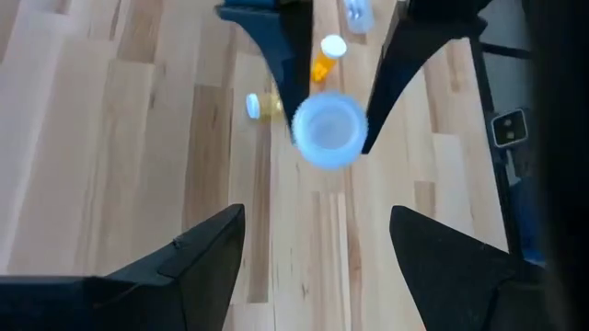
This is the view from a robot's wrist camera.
Could you estimate the x, y, z coordinates of the bottle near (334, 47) relative to the camera? I'd like them in millimeters, and the axes are x right, y down, z forward.
Answer:
(42, -132, 324)
